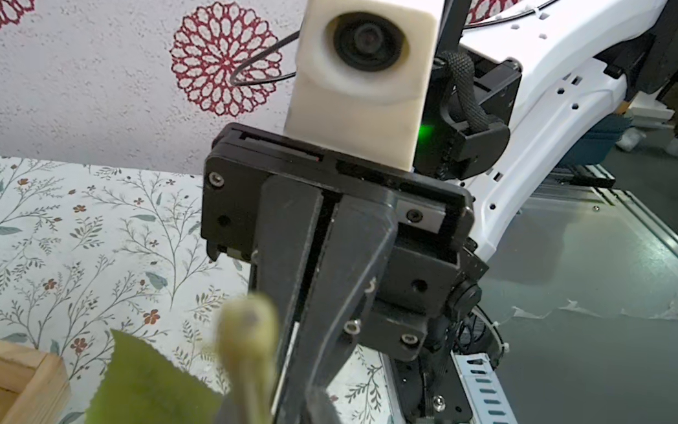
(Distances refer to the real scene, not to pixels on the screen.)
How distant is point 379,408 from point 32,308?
0.380 meters

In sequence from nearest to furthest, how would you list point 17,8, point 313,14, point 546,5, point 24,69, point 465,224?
point 313,14, point 465,224, point 546,5, point 17,8, point 24,69

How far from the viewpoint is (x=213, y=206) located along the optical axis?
0.565ft

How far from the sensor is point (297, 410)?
11.4cm

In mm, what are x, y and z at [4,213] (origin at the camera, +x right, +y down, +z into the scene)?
(-445, 2, 528)

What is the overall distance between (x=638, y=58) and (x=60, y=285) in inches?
24.12

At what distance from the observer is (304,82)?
0.473 ft

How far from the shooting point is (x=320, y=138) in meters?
0.163

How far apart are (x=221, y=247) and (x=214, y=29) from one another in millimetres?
495

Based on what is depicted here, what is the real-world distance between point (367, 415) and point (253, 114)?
436 mm

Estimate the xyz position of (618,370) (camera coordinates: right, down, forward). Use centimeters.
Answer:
(32.5, 17.1, 58.1)

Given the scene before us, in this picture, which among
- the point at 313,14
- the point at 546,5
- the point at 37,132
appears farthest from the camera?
the point at 37,132

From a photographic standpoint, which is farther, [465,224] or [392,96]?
[465,224]

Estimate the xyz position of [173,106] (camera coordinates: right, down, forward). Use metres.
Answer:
(-0.268, -0.159, 0.656)

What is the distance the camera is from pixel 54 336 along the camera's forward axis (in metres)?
0.427

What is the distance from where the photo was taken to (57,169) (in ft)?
2.016

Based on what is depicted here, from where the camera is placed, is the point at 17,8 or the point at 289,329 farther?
the point at 17,8

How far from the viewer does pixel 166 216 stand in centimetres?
59.5

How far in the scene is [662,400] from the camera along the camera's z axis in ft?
1.851

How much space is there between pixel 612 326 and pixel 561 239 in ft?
0.528

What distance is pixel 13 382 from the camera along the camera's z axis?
370 mm

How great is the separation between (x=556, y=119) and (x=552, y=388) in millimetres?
294

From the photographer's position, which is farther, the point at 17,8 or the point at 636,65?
the point at 17,8
